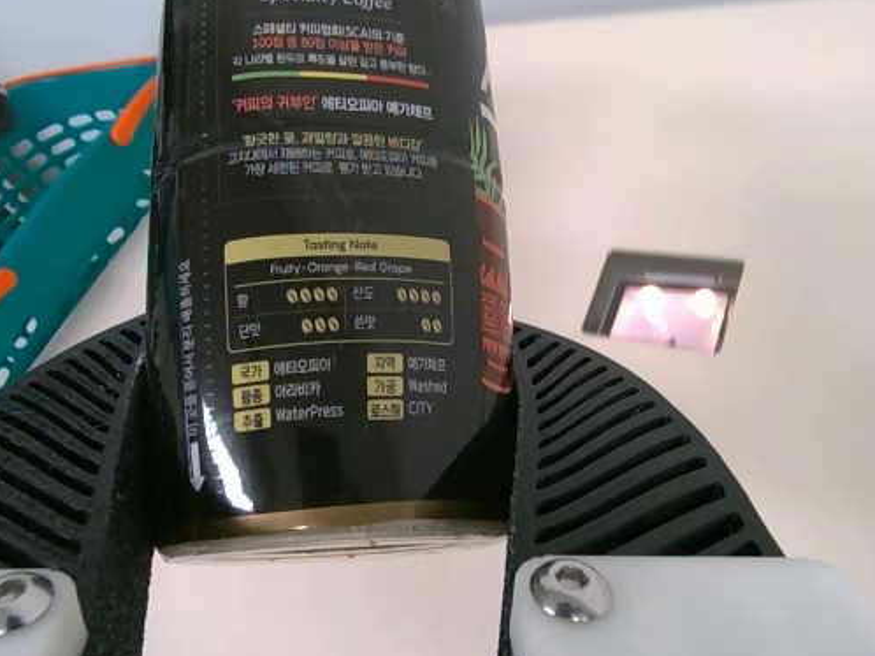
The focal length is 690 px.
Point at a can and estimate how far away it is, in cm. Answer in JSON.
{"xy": [334, 417], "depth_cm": 9.1}
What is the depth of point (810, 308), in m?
0.28
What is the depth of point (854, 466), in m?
0.24
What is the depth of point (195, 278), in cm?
9.6
